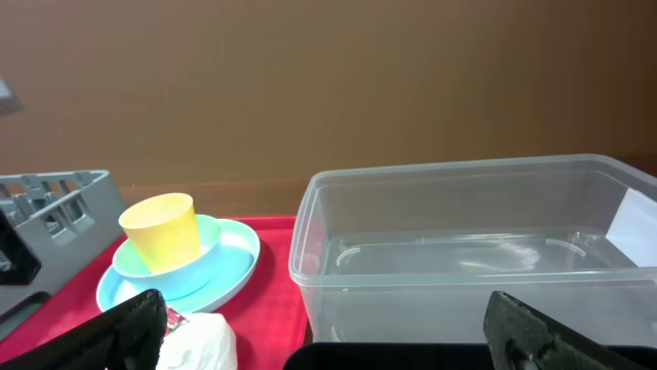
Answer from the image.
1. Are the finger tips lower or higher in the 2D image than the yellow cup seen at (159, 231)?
lower
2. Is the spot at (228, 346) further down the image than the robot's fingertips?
yes
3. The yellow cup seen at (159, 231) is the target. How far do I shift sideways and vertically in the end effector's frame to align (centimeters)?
left by 17.0, down by 11.4
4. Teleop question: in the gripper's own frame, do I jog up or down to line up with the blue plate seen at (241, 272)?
down
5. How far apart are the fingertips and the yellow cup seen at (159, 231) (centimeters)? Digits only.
29.6
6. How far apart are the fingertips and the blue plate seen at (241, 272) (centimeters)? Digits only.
30.6
